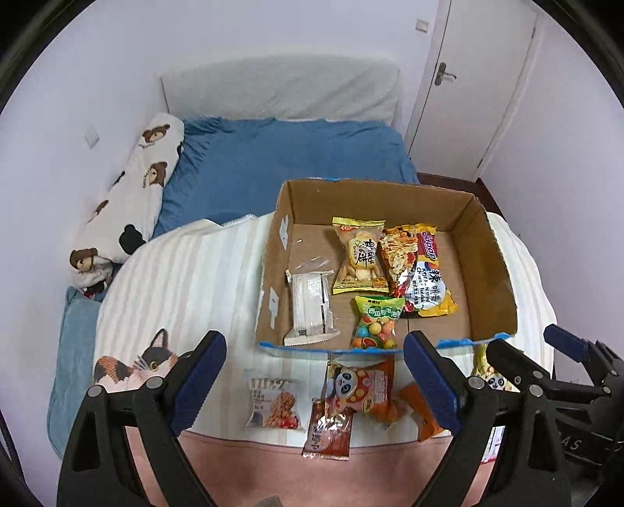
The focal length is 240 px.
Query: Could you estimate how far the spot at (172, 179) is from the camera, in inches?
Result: Roughly 46.9 inches
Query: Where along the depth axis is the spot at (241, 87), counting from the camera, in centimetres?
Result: Roughly 129.2 centimetres
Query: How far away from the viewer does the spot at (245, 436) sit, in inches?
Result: Roughly 11.8 inches
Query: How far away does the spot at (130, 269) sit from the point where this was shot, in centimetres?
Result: Roughly 42.6 centimetres
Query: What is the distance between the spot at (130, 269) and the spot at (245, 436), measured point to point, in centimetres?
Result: Roughly 41.8 centimetres
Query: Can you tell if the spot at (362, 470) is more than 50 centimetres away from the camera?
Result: No
